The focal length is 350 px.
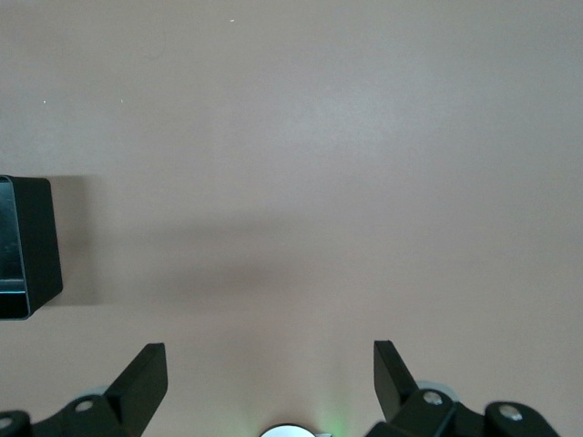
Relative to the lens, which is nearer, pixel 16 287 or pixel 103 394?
pixel 103 394

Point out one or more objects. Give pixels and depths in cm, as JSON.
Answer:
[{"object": "box", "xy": [33, 247], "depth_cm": 59.0}]

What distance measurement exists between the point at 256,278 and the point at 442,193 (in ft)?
1.261

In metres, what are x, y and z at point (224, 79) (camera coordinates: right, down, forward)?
(-0.123, -0.248, 0.621)

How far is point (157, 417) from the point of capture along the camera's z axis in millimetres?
730

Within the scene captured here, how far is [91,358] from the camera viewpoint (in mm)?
710

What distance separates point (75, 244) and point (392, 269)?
611mm

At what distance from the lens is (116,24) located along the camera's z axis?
0.607 m

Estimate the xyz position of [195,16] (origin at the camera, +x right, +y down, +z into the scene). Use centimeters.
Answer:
(-17.0, -35.2, 60.5)

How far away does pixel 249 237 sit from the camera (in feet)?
2.191

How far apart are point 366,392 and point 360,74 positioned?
0.621 meters

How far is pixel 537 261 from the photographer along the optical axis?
672 mm

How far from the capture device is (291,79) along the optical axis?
0.621 meters

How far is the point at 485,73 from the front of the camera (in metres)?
0.618

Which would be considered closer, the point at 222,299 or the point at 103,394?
the point at 103,394

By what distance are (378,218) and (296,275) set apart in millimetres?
189

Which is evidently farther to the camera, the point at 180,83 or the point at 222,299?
the point at 222,299

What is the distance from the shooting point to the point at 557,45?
2.000 ft
